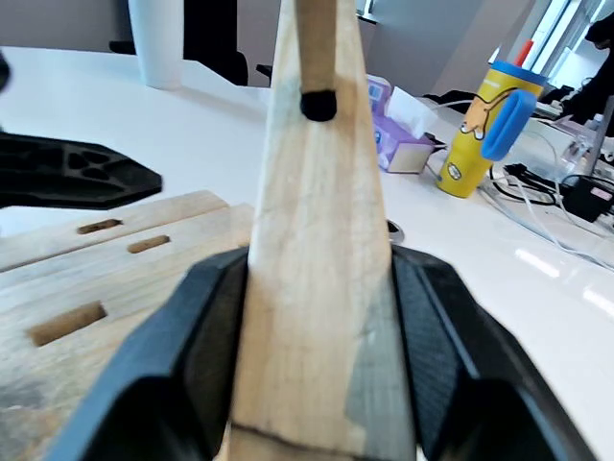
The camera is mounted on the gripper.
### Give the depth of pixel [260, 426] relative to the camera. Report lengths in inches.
About 2.7in.

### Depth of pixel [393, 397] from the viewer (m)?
About 0.070m.

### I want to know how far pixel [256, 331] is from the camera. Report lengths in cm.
About 7.7cm.

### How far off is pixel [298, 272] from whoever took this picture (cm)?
About 8.3cm.

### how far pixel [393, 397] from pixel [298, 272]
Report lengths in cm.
About 3.9cm.

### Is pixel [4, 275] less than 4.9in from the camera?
No.

